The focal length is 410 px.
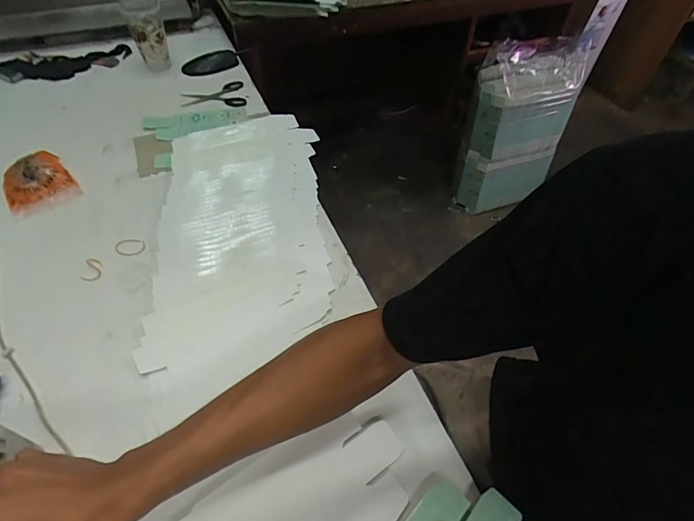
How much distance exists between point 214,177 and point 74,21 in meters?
0.81

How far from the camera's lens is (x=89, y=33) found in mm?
1140

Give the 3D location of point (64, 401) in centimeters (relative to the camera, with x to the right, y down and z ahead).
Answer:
(-34.6, 17.3, 50.0)

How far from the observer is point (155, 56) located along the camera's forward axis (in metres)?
1.02

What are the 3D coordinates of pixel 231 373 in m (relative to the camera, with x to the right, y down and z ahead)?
(-0.150, 0.147, 0.532)

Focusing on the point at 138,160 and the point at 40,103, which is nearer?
the point at 138,160

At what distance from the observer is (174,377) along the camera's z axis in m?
0.52

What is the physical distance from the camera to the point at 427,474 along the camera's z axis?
461 millimetres

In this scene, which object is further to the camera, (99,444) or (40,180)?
(40,180)

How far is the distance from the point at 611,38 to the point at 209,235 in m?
2.28

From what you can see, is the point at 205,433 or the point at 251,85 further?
the point at 251,85

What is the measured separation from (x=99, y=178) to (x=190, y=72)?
43.2cm

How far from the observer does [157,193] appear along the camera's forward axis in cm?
73.8

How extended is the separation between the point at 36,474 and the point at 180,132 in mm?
716

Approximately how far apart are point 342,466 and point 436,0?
1.23m

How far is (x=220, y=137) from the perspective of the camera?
0.82 meters

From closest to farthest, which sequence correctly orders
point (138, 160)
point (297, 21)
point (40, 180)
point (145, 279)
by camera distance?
point (145, 279) < point (40, 180) < point (138, 160) < point (297, 21)

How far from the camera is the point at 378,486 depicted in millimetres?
448

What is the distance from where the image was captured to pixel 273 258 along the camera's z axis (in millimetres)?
622

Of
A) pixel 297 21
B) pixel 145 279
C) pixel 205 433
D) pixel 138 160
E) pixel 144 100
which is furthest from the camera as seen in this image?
pixel 297 21

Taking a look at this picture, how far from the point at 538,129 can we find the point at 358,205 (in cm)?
74.5

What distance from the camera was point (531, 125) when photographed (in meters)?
1.45

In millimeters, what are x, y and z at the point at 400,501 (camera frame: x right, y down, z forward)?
(58, 261, 442)
